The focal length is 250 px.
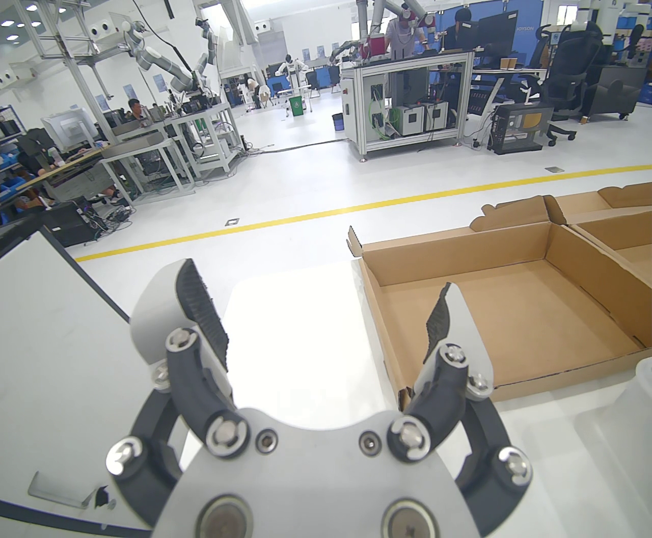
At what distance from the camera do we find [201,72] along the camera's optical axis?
332.4cm

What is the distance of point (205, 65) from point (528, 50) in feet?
14.369

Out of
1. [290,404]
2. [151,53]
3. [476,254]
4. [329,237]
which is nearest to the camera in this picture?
[290,404]

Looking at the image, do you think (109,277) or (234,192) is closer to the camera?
(109,277)

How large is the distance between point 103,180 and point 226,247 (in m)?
2.526

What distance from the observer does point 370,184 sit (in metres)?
2.383

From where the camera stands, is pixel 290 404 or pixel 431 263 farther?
pixel 431 263

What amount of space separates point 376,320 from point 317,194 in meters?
2.284

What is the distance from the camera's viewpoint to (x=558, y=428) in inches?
8.68

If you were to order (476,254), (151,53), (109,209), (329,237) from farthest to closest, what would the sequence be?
1. (109,209)
2. (151,53)
3. (329,237)
4. (476,254)

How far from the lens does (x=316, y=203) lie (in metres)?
2.286

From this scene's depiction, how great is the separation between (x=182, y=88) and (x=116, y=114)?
1439 millimetres

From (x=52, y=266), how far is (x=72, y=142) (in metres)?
3.820

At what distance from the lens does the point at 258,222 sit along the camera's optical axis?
2186 millimetres

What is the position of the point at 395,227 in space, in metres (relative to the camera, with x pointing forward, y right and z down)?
(1.778, 0.566, -0.328)

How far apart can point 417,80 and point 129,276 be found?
12.006 ft

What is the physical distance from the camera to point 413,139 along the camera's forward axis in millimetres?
2724

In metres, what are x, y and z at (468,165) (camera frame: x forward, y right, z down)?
(2.326, 1.476, -1.048)

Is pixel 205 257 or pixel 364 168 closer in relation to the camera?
pixel 205 257

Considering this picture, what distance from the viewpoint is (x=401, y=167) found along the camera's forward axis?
256.2cm

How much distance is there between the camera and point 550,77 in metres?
2.251

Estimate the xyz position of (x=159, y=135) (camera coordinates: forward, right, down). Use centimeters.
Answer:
(298.7, -201.6, -174.4)

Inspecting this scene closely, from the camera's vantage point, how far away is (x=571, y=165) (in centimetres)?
203.3
